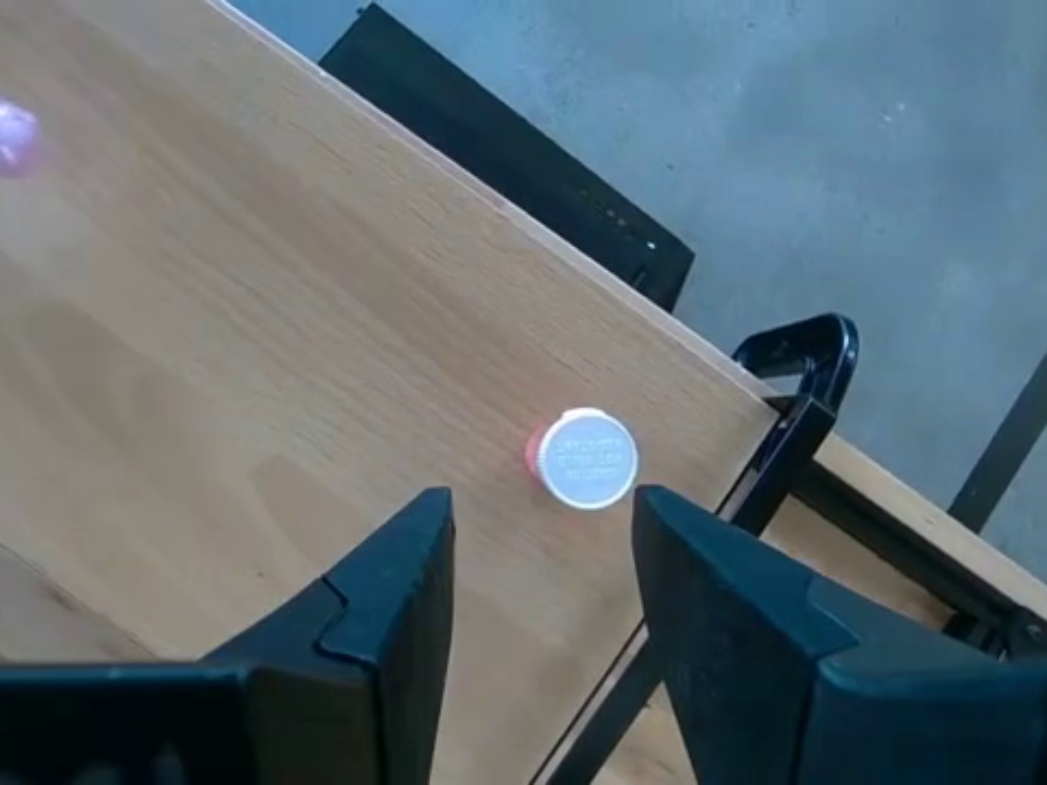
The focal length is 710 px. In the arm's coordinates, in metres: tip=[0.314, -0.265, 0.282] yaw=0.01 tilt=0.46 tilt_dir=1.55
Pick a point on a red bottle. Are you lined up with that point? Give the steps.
Red bottle: at (587, 461)
Where the gripper would land: (510, 486)
Error right in the image ≈ 0.018 m
Error up in the image ≈ 0.009 m
Image right, in the arm's axes = (cos(yaw), sin(yaw)) = (cos(0.01), sin(0.01)) = (1.000, 0.010)
Image up, in the arm's axes = (-sin(yaw), cos(yaw)) = (-0.010, 1.000)
Move = error right × image right + error up × image up = 0.018 × (1.000, 0.010) + 0.009 × (-0.010, 1.000) = (0.018, 0.009) m
Goal = tip + move = (0.314, -0.265) + (0.018, 0.009) = (0.332, -0.256) m
Distance to move = √(0.018² + 0.009²) = 0.02012 m
Lined up (within 0.02 m)? 0.02012 ≥ 0.02, so no
